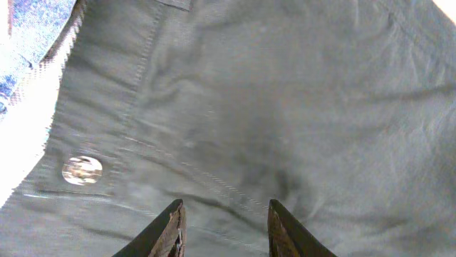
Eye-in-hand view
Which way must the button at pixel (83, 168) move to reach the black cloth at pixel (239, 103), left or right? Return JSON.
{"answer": "right"}
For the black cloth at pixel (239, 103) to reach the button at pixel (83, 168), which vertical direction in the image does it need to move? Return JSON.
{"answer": "down"}
